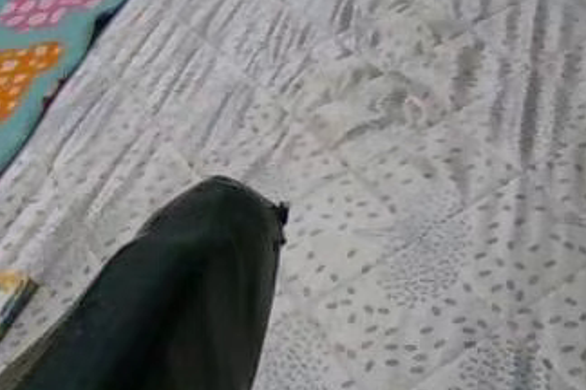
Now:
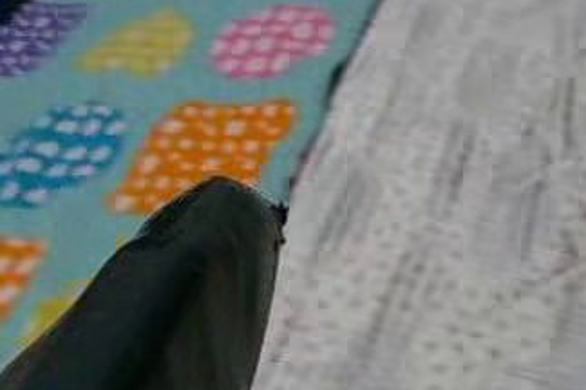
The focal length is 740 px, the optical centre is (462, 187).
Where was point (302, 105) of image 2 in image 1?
[69, 45]
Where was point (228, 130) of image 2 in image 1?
[2, 68]
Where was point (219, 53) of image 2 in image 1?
[7, 12]
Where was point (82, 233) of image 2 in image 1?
out of view
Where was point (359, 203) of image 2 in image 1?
[100, 111]
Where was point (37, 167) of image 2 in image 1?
out of view
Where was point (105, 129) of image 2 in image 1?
out of view
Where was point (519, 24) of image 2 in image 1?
out of view
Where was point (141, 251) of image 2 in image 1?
on the gripper
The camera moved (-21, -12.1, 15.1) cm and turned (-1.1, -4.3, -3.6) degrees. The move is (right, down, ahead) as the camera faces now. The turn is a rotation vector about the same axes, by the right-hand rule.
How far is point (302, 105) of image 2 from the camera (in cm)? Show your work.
Match in image 1: (69, 45)
Lens distortion: small
Corrected for the turn = (69, 45) rotated by (1.1, 4.3, 3.6) degrees = (146, 14)
Disparity in x = 146 - 302 = -156 px
Pixels from centre = 146 - 462 = -316 px
Depth = (focal length · move right - pixels from centre · move ahead) / disparity = (740 · (-21) - (-316) · 15.1) / (-156) = (-15540 - (-4771.6)) / (-156) = -10768.4 / (-156) = 69.0 cm
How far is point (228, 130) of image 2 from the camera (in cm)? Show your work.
Match in image 1: (2, 68)
Lens distortion: small
Corrected for the turn = (2, 68) rotated by (1.1, 4.3, 3.6) degrees = (83, 33)
Disparity in x = 83 - 228 = -145 px
Pixels from centre = 83 - 462 = -379 px
Depth = (focal length · move right - pixels from centre · move ahead) / disparity = (740 · (-21) - (-379) · 15.1) / (-145) = (-15540 - (-5722.9)) / (-145) = -9817.1 / (-145) = 67.7 cm
